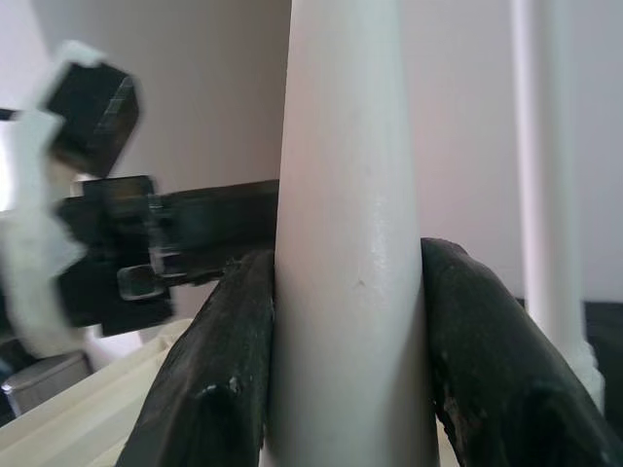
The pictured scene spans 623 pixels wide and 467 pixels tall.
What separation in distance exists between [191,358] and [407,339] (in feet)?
0.123

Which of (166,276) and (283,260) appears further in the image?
(166,276)

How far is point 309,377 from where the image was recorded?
0.071 metres

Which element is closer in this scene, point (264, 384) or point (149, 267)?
point (264, 384)

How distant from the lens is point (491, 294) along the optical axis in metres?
0.066

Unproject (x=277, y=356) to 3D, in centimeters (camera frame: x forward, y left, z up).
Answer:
(7.6, 0.6, -2.5)

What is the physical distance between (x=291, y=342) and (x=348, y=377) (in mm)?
13

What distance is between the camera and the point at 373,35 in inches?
3.36

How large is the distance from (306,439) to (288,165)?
5.3 cm

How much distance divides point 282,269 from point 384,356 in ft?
0.085

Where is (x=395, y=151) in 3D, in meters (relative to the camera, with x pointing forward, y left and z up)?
(0.081, -0.017, 0.016)

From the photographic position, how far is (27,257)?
0.114 meters

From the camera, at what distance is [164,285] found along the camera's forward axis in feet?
0.401

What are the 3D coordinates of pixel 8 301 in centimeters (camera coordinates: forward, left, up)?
(11.6, 8.9, -2.2)

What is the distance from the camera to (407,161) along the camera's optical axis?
8.3cm

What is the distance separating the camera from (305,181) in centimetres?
8.1

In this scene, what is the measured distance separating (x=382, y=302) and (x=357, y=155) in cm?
2.9

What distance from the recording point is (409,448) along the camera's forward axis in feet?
0.224

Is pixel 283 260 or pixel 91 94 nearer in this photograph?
pixel 283 260

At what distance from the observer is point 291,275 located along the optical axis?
78 mm
